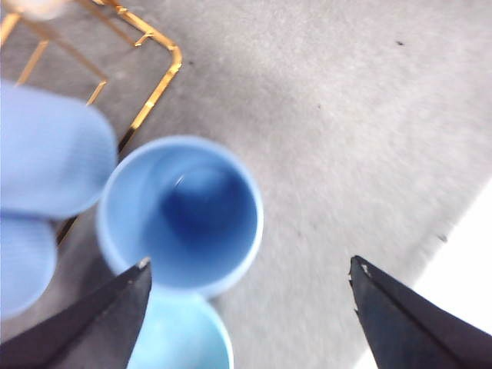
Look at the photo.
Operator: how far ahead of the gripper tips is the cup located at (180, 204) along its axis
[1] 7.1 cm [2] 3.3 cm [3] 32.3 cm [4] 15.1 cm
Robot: [4]
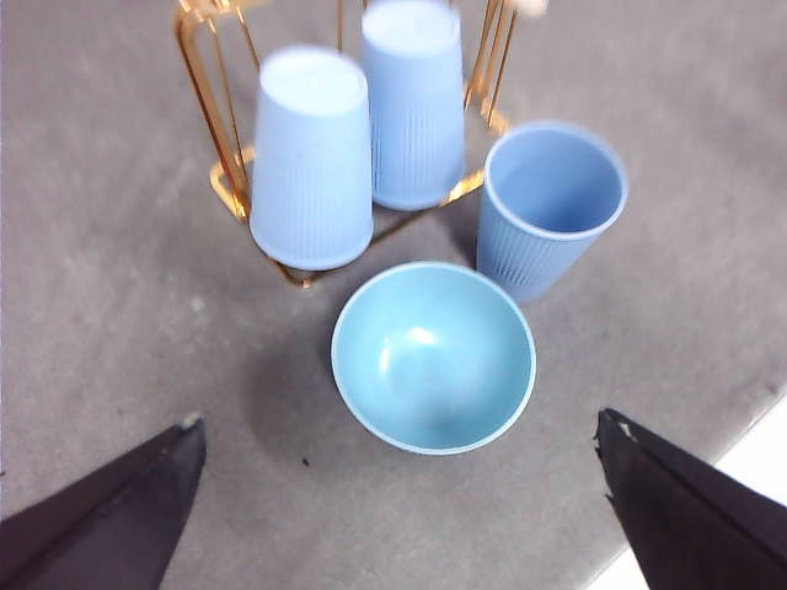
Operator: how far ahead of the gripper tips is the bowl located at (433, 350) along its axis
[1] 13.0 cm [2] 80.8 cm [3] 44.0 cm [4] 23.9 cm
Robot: [4]
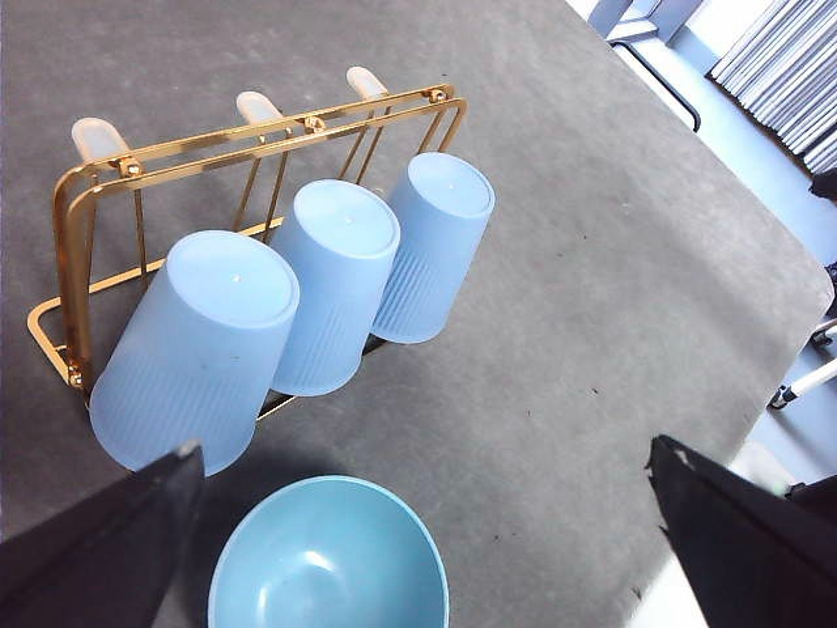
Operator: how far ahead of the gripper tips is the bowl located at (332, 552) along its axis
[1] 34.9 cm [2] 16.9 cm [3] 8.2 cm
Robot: [2]
